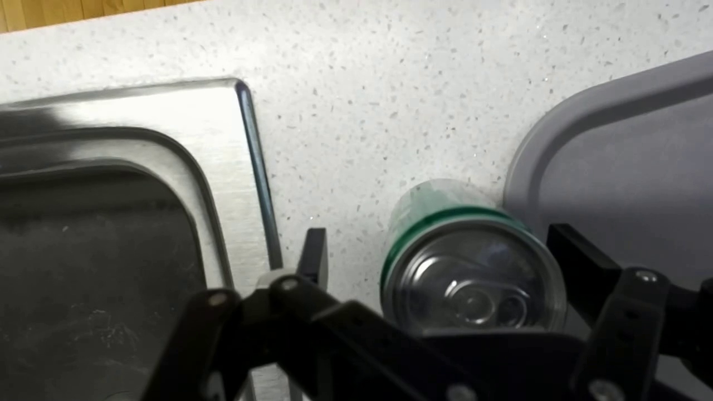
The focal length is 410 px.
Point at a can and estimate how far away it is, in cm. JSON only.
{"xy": [471, 274], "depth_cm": 12.2}
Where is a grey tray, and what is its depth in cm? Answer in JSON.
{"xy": [610, 174], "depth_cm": 20.9}
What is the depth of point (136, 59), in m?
0.228
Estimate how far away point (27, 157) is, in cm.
24.5
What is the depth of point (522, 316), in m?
0.122
